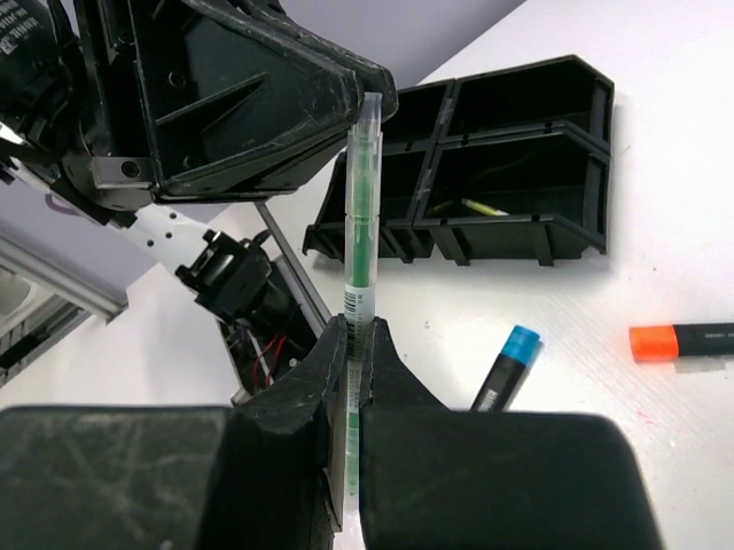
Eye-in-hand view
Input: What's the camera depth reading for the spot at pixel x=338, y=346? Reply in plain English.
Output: Estimated at 11.4 cm.
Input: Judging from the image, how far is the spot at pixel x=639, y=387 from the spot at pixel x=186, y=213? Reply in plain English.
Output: About 68.5 cm.
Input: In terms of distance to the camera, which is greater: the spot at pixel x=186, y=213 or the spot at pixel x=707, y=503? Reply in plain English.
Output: The spot at pixel x=186, y=213 is the more distant one.
